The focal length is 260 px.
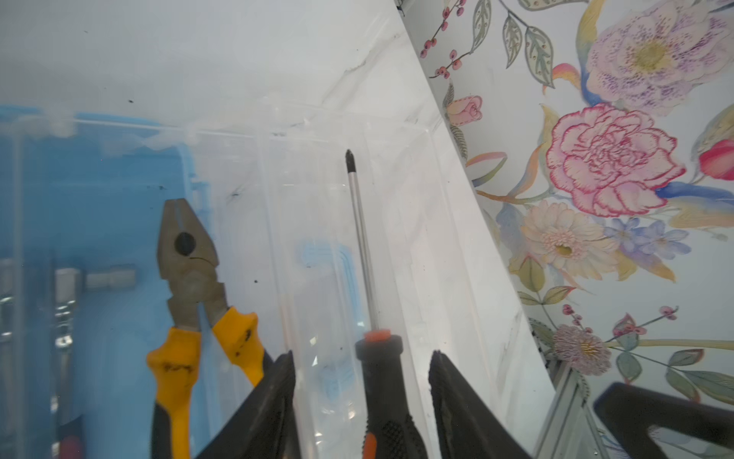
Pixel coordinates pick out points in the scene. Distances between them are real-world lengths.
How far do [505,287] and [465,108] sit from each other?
0.310m

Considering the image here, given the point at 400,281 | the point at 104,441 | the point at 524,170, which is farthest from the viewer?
the point at 524,170

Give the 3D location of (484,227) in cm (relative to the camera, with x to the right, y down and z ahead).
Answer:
(20.0, 0.7, 42.7)

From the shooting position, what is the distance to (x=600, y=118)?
0.354 meters

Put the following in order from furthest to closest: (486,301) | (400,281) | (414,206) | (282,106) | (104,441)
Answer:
(486,301) > (414,206) > (400,281) > (282,106) > (104,441)

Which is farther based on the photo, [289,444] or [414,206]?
[414,206]

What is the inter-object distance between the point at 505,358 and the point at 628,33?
1.393 feet

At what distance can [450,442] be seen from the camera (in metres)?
0.079

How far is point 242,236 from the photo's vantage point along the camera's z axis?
224mm

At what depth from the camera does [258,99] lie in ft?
0.861

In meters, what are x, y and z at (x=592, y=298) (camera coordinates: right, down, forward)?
(0.377, 0.116, 0.422)

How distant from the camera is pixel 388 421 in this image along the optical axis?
119mm

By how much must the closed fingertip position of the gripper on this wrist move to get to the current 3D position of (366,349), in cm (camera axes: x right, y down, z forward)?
(0.2, 0.9, 3.6)

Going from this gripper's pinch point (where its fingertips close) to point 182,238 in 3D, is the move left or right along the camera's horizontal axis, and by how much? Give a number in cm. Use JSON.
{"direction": "left", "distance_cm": 8.7}

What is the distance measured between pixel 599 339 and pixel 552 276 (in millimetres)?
115

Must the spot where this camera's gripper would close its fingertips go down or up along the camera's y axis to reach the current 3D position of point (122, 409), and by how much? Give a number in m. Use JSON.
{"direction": "down", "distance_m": 0.059}

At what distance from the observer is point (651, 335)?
0.382m

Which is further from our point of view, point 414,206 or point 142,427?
point 414,206

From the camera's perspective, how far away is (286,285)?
0.235 meters

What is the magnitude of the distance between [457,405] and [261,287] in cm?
19.1

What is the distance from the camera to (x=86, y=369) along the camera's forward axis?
0.158 m

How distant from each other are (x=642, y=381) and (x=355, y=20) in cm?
68.3

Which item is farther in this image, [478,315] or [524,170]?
[524,170]

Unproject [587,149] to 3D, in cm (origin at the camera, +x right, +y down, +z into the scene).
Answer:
(32.6, -9.9, 37.3)

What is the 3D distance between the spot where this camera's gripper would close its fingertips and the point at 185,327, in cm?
8.5

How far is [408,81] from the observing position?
40.8 cm

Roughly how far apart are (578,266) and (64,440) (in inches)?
23.28
